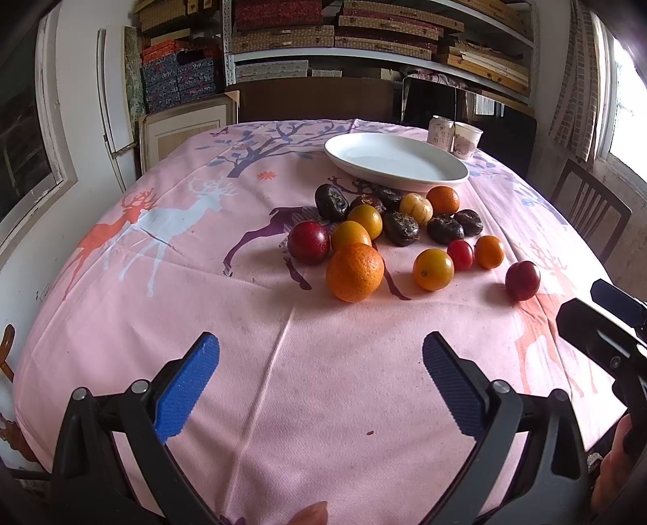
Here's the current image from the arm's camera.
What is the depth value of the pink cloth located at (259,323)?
18.2 centimeters
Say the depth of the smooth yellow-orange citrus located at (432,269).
19.0 centimeters
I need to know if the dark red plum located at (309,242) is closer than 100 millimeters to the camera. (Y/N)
N
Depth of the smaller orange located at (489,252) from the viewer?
21.5 centimeters
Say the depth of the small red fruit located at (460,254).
21.8 centimeters
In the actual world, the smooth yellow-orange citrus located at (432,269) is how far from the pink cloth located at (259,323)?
14.5 centimeters
